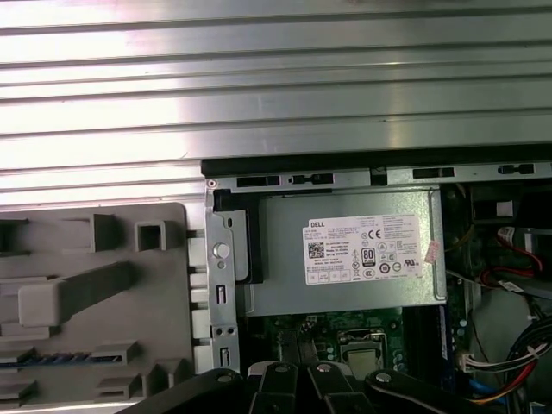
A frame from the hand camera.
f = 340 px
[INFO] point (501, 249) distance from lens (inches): 12.7
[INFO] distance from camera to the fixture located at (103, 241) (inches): 13.7
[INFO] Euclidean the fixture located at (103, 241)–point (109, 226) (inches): 0.8
